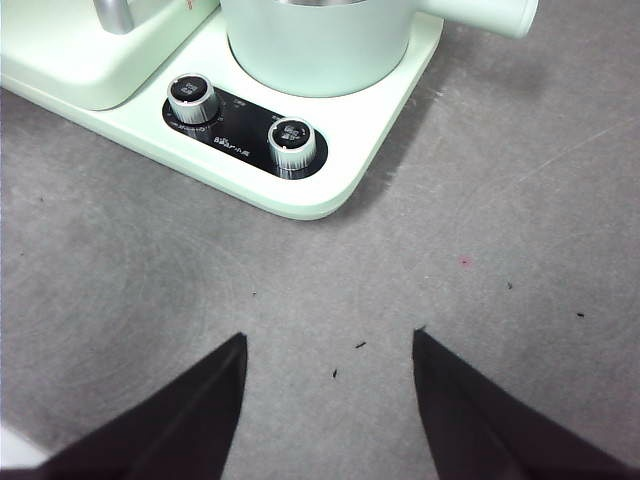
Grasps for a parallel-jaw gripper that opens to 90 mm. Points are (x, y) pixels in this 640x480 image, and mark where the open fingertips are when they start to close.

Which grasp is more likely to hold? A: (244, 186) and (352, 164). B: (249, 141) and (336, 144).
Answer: B

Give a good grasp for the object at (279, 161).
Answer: [[255, 151], [329, 147]]

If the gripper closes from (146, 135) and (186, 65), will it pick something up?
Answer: No

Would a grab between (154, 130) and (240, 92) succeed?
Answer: Yes

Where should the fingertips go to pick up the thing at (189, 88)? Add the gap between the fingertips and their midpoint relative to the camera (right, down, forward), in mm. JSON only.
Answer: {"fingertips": [[159, 115], [231, 96]], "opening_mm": 55, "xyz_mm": [-100, -101, 343]}

